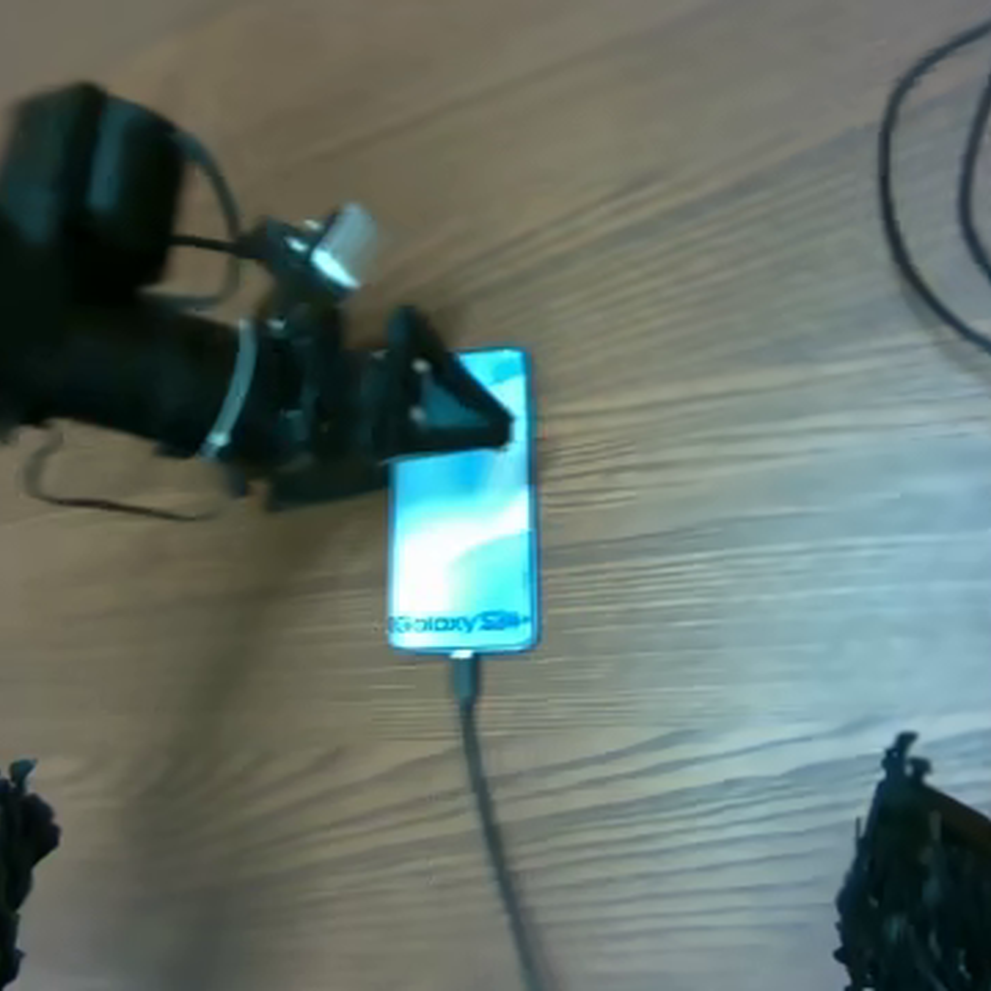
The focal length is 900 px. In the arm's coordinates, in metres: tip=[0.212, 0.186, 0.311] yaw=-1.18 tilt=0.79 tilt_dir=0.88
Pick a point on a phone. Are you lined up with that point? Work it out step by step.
Phone: at (463, 568)
Spot straight below the gripper: (780, 750)
Offset right in the picture ≈ -0.145 m
Offset up in the picture ≈ 0.087 m
Picture right, in the arm's axes = (cos(yaw), sin(yaw)) = (cos(-1.18), sin(-1.18)) = (0.381, -0.925)
Picture up, in the arm's axes = (-sin(yaw), cos(yaw)) = (0.925, 0.381)
Move = offset right × picture right + offset up × picture up = -0.145 × (0.381, -0.925) + 0.087 × (0.925, 0.381) = (0.025, 0.167) m
Target = tip + move = (0.212, 0.186) + (0.025, 0.167) = (0.237, 0.353) m
Length of the move = √(0.025² + 0.167²) = 0.169 m
Lined up (within 0.02 m)? 0.169 ≥ 0.02, so no
